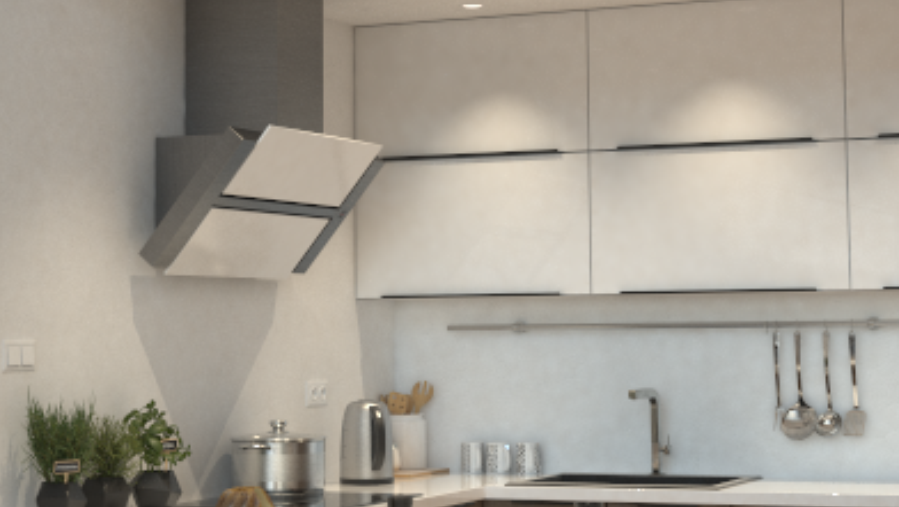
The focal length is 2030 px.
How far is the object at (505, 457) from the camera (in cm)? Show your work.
Edges: (460, 458), (541, 460)
Physical size: about 27.9 cm
Size in the image = sqrt((541 - 460)^2 + (460 - 458)^2) = 81 px
Depth = focal length * physical size / size in the image = 2030 * 27.9 / 81 = 699.2 cm
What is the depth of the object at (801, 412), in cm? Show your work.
Edges: (825, 329), (824, 437)
Physical size: about 35.2 cm
Size in the image = sqrt((825 - 824)^2 + (437 - 329)^2) = 108 px
Depth = focal length * physical size / size in the image = 2030 * 35.2 / 108 = 661.6 cm
